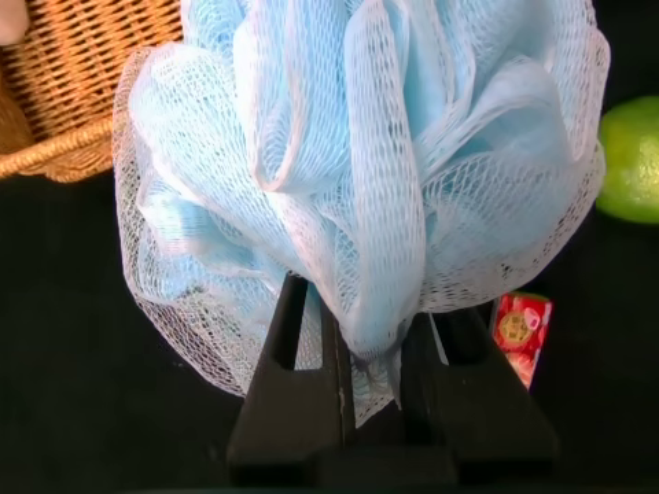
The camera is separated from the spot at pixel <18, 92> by 26.9 centimetres.
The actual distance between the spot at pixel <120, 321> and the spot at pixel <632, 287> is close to 32.3 centimetres.
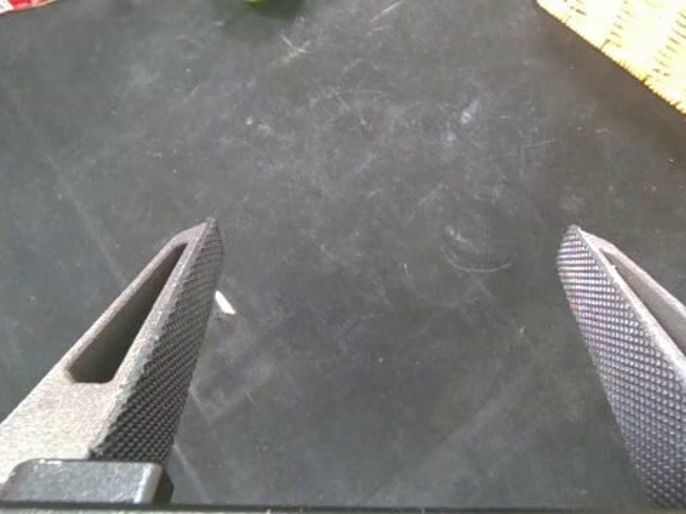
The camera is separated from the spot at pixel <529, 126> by 26.9 centimetres.
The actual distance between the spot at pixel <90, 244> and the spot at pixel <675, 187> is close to 34.0 centimetres.
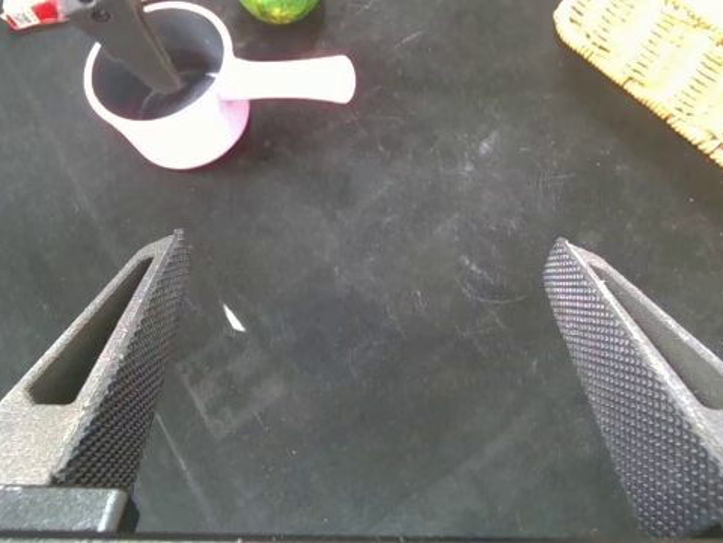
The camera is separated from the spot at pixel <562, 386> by 25.3 centimetres.
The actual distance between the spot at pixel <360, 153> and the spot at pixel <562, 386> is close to 17.4 centimetres.
